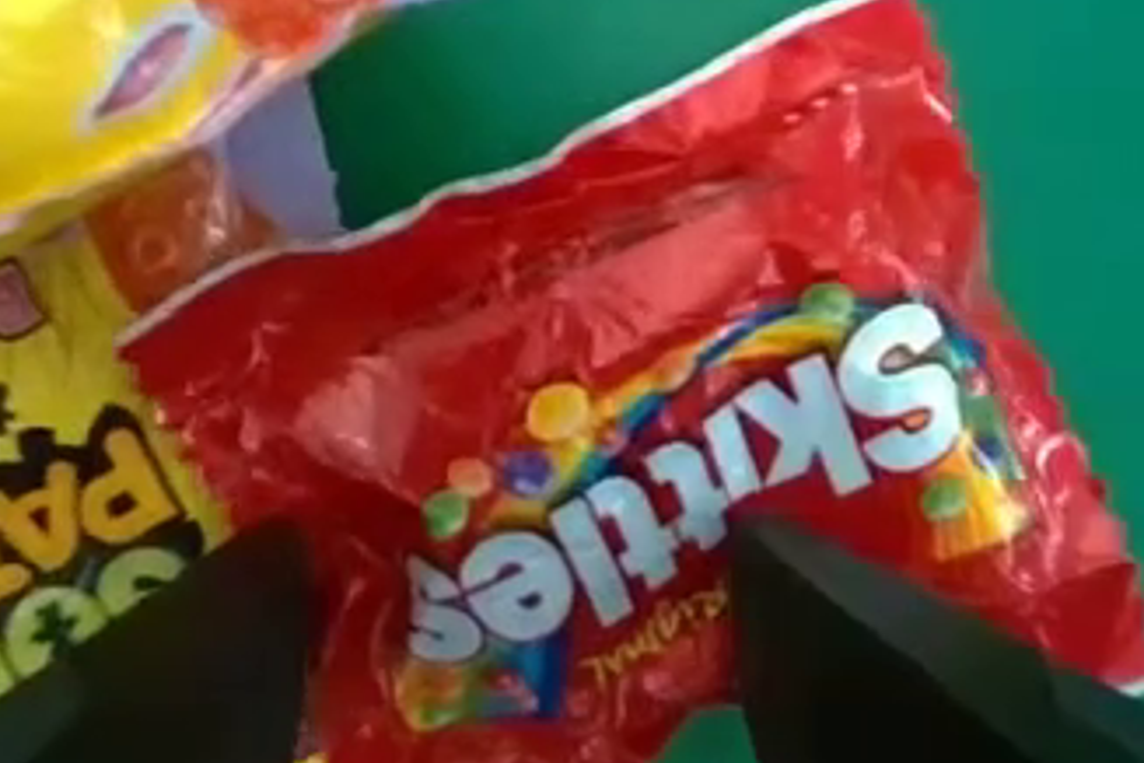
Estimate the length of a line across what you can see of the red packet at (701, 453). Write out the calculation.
Physical size ~ 6.6 cm
Opposite edges: (339, 595), (1014, 331)
Size in pixels = sqrt((1014 - 339)**2 + (595 - 331)**2) = 725 px
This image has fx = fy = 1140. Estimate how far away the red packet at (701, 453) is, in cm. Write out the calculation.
Depth = focal length * physical size / size in pixels = 1140 * 6.6 / 725 = 10.4 cm
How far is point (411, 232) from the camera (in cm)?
10.0
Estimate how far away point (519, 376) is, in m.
0.10
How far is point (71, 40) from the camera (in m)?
0.08
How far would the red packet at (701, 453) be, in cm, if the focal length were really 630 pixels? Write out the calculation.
Depth = focal length * physical size / size in pixels = 630 * 6.6 / 725 = 5.7 cm
